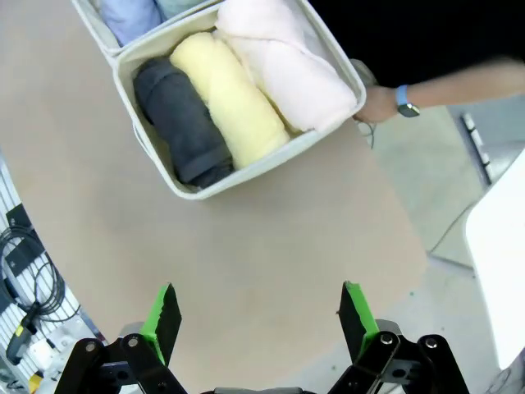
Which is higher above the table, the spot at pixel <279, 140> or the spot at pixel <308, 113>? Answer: The spot at pixel <308, 113>.
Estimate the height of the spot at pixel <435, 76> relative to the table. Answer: About 96 mm.
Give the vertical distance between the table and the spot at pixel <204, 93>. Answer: About 66 mm.
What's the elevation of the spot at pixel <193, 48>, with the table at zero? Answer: About 73 mm.
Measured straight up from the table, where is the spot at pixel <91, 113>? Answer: About 0 mm.
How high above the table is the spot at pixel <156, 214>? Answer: About 0 mm.
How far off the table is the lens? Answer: About 479 mm.
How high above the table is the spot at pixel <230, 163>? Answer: About 65 mm.
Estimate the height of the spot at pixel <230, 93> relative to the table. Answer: About 79 mm.
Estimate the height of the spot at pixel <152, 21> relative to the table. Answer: About 65 mm.
